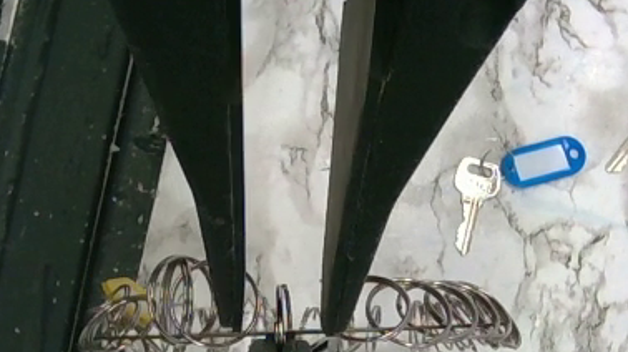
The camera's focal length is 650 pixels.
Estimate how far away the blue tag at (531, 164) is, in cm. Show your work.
True size ~ 5.0 cm
Endpoints: (501, 172), (585, 151)
Size in the image = sqrt((585 - 501)**2 + (172 - 151)**2) = 87 px
Depth = focal length * true size / size in the image = 650 * 5.0 / 87 = 37.4 cm
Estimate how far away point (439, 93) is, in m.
0.100
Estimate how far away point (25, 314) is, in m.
0.339
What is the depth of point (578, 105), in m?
0.366
